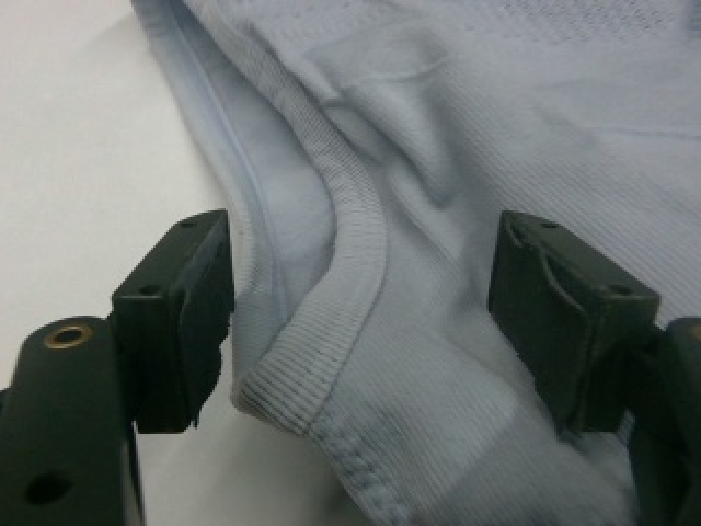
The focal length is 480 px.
### In terms of distance to the camera, which is greater: the ribbed hem located at column 349, row 286 or point column 338, row 53?
1) point column 338, row 53 2) the ribbed hem located at column 349, row 286
1)

### How far would I have to move to get from point column 338, row 53 to the ribbed hem located at column 349, row 286 in a straight line?
1) 5.5 in 2) 8.2 in 3) 3.8 in 4) 2.6 in
3)

### closest to cam between point column 237, row 51 and point column 246, row 494?
1) point column 237, row 51 2) point column 246, row 494
2)

### From the camera's point of view, which is nearer: point column 542, row 467 or point column 533, row 110?
1) point column 533, row 110 2) point column 542, row 467
2)

### Does point column 550, row 20 fall at a range of less than 20 in from the camera?
1) Yes 2) No
1)

### What's the distance to point column 294, row 112 from the camera position?
1) 6.4 in 2) 3.3 in
1)

### Determine the distance from point column 294, row 112 to point column 542, row 467.
1) 3.1 in 2) 8.2 in 3) 5.0 in 4) 1.9 in
3)

